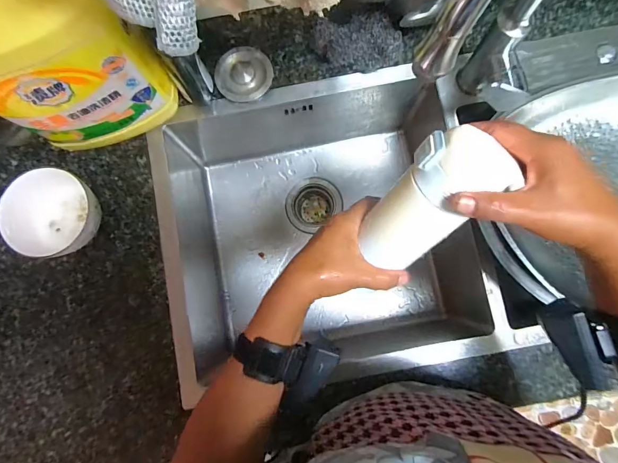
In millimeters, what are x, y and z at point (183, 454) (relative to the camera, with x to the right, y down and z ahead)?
(-111, 196, 334)

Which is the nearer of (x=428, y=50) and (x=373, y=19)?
(x=428, y=50)

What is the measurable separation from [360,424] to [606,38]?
0.649m

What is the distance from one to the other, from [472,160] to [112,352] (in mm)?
526

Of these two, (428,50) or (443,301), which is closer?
(428,50)

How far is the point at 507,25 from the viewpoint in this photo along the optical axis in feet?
1.411

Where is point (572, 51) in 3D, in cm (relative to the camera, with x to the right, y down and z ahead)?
(39.3, -26.9, 56.6)

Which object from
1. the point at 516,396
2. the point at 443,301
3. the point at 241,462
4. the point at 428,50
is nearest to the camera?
the point at 428,50

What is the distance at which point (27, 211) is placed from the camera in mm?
512

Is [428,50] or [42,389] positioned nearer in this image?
[428,50]

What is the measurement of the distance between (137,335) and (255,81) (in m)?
0.405

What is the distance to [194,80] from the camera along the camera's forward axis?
0.509 m

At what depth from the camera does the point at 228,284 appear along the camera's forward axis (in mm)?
729

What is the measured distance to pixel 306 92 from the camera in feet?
1.898

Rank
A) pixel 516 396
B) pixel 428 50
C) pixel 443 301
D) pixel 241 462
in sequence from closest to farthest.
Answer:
pixel 428 50, pixel 241 462, pixel 516 396, pixel 443 301

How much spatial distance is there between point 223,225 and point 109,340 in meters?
0.288

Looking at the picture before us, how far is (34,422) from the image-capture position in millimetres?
529

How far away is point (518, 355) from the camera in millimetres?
507

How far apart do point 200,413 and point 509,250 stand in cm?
40.6

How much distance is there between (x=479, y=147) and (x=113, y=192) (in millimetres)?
502

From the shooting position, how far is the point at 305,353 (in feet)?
1.179

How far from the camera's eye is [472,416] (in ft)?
1.099

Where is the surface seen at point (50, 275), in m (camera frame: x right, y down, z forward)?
(-0.375, 0.064, 0.549)
